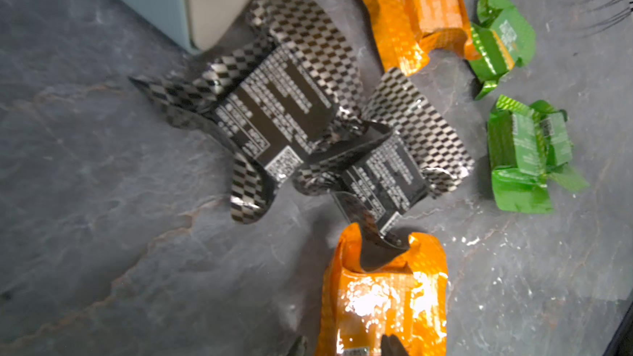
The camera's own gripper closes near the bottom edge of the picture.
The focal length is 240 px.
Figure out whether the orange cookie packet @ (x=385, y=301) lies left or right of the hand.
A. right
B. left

A. right

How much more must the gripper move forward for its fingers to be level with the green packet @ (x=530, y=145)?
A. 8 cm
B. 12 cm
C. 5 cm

B. 12 cm

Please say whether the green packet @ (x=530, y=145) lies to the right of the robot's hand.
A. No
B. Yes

B. Yes

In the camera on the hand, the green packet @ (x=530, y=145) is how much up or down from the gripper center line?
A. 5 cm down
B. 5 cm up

B. 5 cm up

